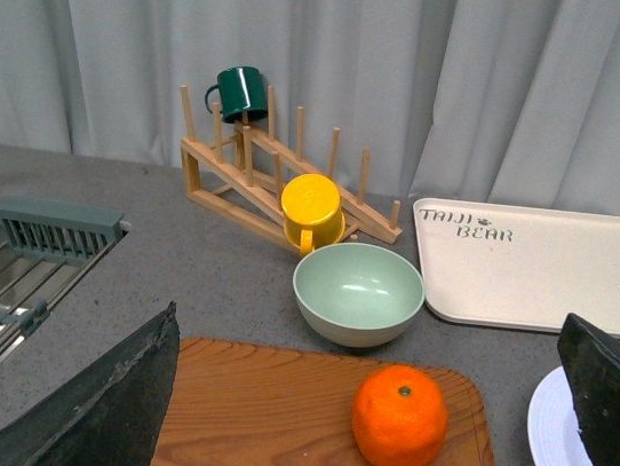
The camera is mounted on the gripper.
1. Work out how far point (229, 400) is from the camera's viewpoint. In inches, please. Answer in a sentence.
I'd say 15.8in.
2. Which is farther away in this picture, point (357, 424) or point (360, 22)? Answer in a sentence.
Point (360, 22) is the more distant one.
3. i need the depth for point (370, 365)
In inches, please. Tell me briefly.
Approximately 17.3in.
